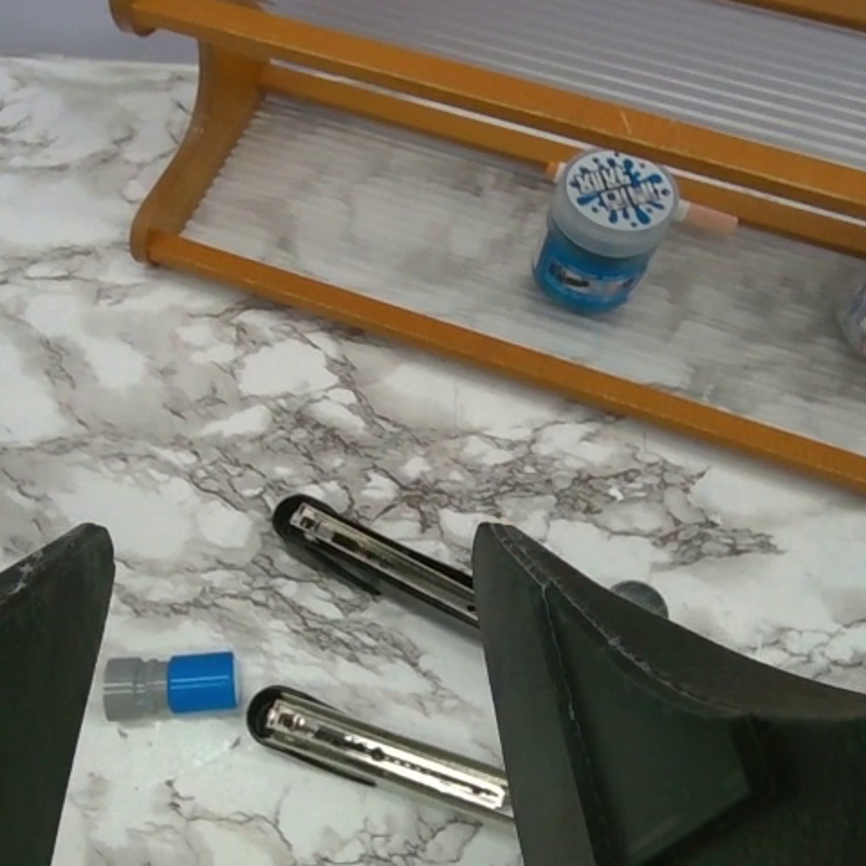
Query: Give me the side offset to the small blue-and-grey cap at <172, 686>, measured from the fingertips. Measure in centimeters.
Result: left 6.7 centimetres
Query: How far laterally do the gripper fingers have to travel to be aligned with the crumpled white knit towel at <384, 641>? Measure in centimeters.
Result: I can't see the crumpled white knit towel here.
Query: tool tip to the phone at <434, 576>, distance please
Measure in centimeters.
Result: This photo doesn't show any phone.
